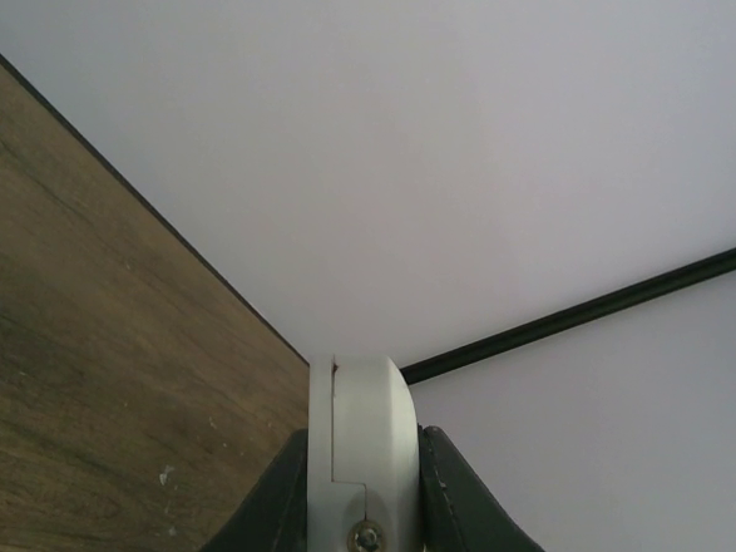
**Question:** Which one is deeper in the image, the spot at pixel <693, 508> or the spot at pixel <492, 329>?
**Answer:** the spot at pixel <492, 329>

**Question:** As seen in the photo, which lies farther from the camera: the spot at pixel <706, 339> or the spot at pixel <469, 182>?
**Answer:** the spot at pixel <706, 339>

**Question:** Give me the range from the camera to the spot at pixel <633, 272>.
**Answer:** about 90 cm

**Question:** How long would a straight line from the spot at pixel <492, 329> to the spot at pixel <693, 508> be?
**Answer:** about 41 cm

